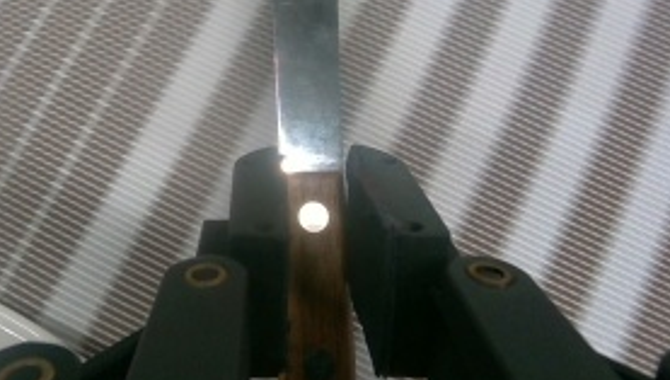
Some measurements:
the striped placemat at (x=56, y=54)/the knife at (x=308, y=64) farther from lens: striped placemat
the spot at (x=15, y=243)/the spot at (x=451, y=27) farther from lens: spot at (x=451, y=27)
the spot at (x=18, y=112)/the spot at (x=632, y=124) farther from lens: spot at (x=632, y=124)
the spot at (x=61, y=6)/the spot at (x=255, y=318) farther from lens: spot at (x=61, y=6)
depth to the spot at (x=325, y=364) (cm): 8.7
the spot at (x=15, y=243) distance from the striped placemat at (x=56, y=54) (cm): 4.8
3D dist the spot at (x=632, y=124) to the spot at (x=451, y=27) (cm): 5.1
